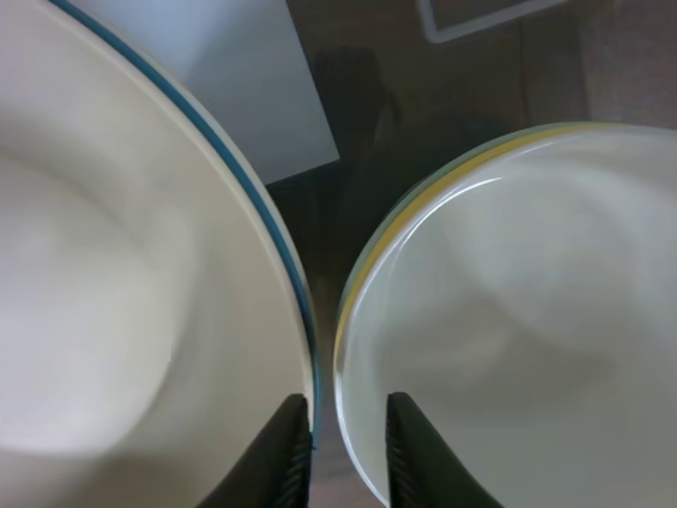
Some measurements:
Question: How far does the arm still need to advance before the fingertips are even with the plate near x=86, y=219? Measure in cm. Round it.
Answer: 5 cm.

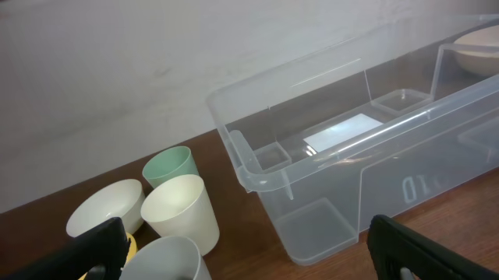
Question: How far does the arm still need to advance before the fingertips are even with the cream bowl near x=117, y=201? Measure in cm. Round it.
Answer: 28 cm.

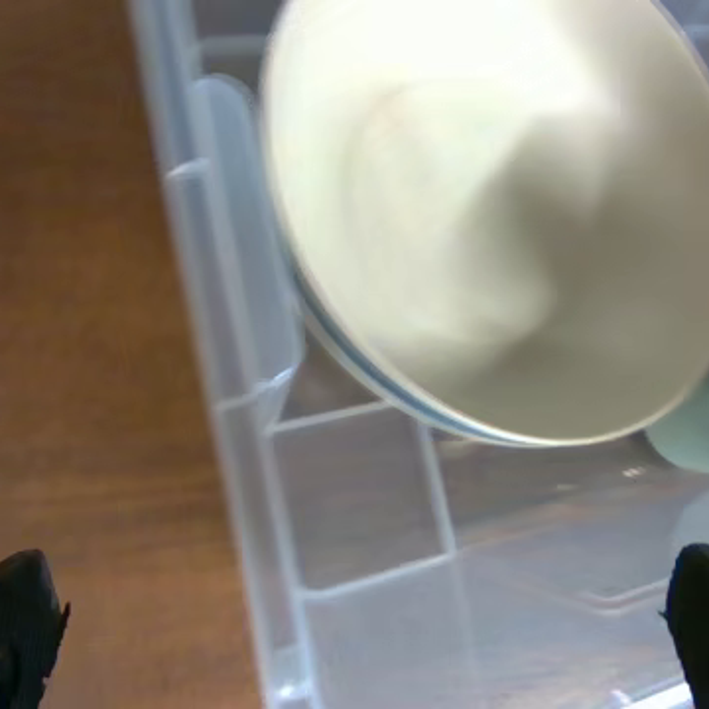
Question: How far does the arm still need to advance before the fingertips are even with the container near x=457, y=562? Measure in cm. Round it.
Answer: 14 cm.

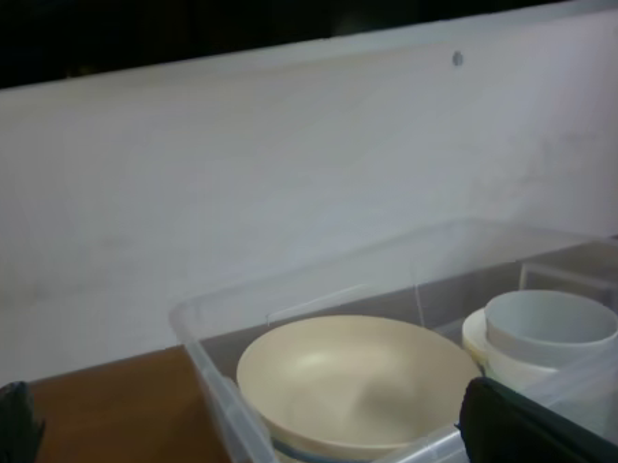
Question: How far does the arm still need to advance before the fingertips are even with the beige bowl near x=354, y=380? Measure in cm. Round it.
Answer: 27 cm.

